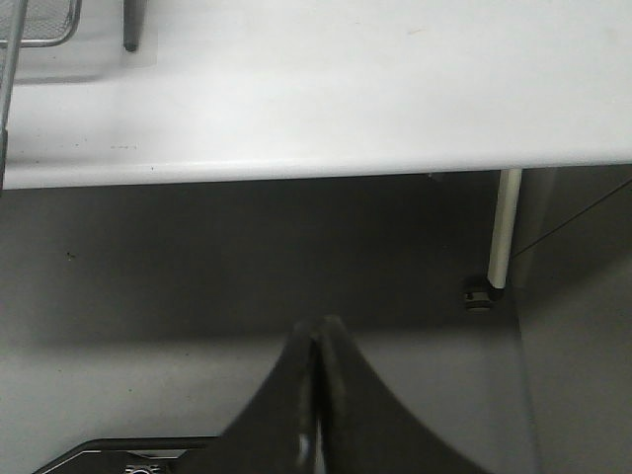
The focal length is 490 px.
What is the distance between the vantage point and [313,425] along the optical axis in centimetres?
7.5

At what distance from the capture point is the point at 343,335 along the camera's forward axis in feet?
0.335

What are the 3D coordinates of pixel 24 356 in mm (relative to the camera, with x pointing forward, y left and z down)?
(1127, 663, 302)

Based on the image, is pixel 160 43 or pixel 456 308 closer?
pixel 160 43

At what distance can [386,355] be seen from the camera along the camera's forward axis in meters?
1.101

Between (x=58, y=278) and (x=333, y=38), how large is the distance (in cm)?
102.9

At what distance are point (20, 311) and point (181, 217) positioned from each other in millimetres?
432

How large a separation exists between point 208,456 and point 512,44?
1.463ft

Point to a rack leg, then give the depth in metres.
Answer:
(131, 30), 0.421 metres

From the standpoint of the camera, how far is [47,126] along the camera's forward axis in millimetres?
401

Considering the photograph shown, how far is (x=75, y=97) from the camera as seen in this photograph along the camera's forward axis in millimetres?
409

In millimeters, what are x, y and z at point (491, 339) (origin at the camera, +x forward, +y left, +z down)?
(1104, -402, 256)

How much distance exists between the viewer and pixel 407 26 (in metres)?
0.431

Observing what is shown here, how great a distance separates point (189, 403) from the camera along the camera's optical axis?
108.2 cm

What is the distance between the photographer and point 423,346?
1.104m

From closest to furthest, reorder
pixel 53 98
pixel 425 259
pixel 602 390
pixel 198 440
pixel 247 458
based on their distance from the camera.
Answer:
pixel 247 458 → pixel 53 98 → pixel 602 390 → pixel 198 440 → pixel 425 259

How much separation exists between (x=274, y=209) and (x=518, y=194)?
1.839ft

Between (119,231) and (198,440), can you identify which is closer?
(198,440)
